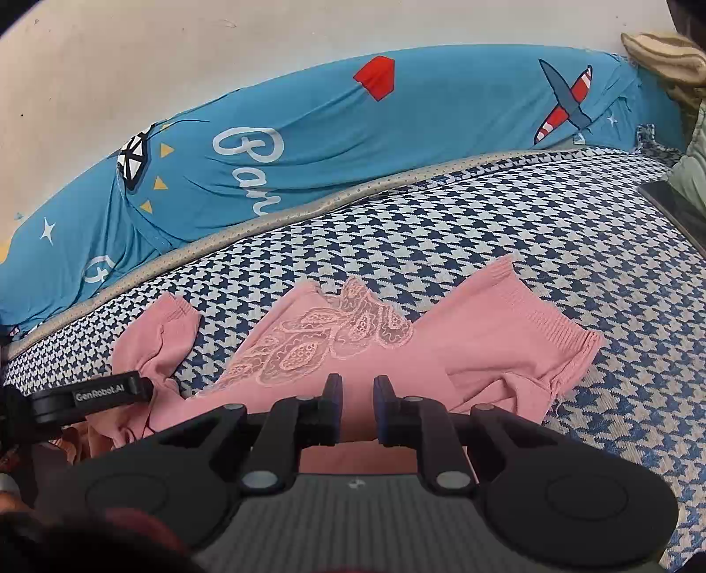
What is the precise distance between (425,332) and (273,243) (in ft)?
0.666

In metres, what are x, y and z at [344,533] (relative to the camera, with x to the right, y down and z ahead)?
(-0.002, 0.035, 0.042)

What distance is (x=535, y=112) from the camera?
1.157 ft

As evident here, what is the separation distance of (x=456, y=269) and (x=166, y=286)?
315mm

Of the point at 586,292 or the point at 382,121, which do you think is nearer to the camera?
the point at 586,292

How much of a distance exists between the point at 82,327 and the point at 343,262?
382 mm

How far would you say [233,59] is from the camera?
0.327 m

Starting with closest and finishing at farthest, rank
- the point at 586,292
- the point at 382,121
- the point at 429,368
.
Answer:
the point at 429,368 → the point at 586,292 → the point at 382,121

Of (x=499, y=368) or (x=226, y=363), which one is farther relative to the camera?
(x=226, y=363)

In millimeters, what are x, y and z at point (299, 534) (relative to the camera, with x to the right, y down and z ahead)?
(-9, 35, 41)

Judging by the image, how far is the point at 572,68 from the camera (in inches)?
12.53

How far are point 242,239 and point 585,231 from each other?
14.90 inches

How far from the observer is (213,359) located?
0.852ft

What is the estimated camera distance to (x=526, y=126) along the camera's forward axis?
36.2 centimetres

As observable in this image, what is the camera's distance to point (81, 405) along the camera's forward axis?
0.498 ft

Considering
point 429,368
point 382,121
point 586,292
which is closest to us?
point 429,368

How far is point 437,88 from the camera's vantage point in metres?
0.331

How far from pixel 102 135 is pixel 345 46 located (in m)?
0.382

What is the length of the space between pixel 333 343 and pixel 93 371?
0.299m

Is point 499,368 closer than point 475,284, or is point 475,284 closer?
point 499,368

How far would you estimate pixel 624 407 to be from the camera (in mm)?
156

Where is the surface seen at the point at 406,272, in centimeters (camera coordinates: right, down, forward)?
(4.3, -2.8, 27.6)

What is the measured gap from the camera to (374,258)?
0.293 metres
